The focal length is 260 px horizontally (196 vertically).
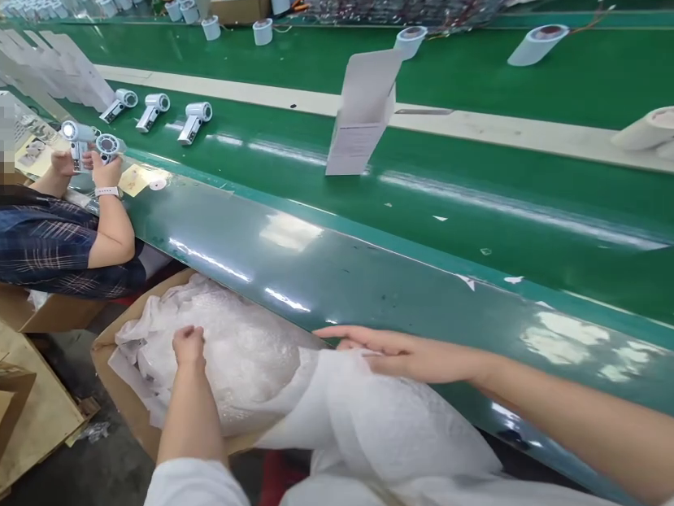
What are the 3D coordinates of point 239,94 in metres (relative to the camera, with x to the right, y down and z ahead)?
(-0.263, -0.622, 0.750)

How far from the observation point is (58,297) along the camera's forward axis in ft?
2.457

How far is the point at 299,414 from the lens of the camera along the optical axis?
304 mm

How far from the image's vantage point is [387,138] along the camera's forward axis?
2.315 ft

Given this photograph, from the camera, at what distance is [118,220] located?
18.97 inches

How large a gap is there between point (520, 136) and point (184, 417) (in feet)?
2.916

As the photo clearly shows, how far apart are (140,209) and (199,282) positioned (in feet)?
1.084

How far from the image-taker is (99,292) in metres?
0.556

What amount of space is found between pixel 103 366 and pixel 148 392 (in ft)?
0.555

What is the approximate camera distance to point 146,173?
1.958ft

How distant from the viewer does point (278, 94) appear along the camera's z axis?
75.4 centimetres

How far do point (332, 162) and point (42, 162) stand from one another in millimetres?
1002

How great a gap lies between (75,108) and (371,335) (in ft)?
4.394

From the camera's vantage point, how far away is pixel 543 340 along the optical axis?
57.5 cm

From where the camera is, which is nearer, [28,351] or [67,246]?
[67,246]

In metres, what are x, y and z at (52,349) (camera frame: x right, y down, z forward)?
(-1.566, 0.779, 0.938)

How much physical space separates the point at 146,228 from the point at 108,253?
0.602 feet

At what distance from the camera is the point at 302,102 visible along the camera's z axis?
0.733m

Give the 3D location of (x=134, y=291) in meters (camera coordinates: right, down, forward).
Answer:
(-0.645, 0.174, 0.694)
